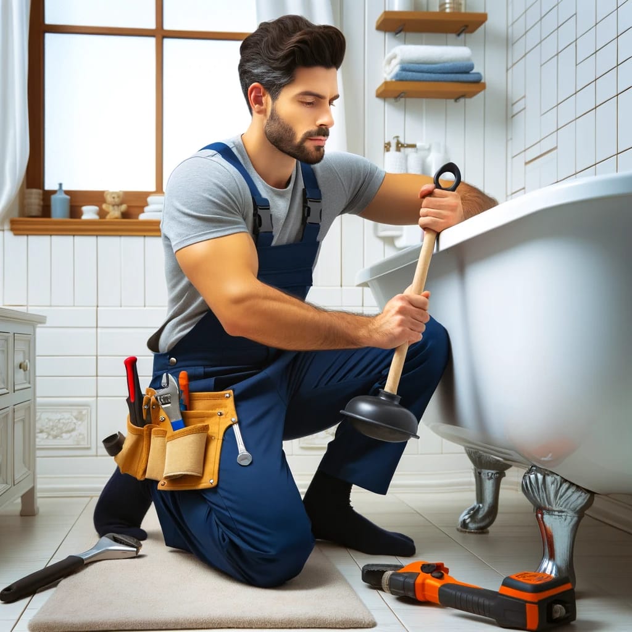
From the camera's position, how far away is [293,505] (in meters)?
1.52

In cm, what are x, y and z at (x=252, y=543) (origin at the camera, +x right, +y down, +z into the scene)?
(-12, 43, 146)

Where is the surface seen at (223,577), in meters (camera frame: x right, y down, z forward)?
(-0.18, 0.52, 1.53)

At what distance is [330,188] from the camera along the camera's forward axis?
184cm

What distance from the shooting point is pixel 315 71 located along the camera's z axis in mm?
1638

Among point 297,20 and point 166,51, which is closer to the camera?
point 297,20

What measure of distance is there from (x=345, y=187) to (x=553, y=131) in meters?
0.99

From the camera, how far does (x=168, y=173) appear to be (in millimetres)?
2896

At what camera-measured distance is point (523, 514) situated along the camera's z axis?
2.29 meters

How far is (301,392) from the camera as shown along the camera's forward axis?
1764 millimetres

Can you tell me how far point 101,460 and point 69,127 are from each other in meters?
1.23

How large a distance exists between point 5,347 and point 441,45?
1.85 metres

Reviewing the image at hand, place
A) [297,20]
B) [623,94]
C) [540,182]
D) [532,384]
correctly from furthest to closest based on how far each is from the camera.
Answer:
[540,182], [623,94], [297,20], [532,384]

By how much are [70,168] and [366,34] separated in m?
1.19

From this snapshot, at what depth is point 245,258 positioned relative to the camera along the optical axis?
4.85ft

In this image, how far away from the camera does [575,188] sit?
3.56ft

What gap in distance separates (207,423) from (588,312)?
79 cm

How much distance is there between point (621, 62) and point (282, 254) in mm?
1120

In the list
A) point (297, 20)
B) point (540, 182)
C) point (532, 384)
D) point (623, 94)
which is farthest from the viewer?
point (540, 182)

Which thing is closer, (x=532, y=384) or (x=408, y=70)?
(x=532, y=384)

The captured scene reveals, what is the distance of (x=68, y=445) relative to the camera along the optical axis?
8.62 feet

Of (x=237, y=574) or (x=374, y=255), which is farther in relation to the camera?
(x=374, y=255)

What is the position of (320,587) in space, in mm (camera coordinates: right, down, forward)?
(8, 521, 1482)
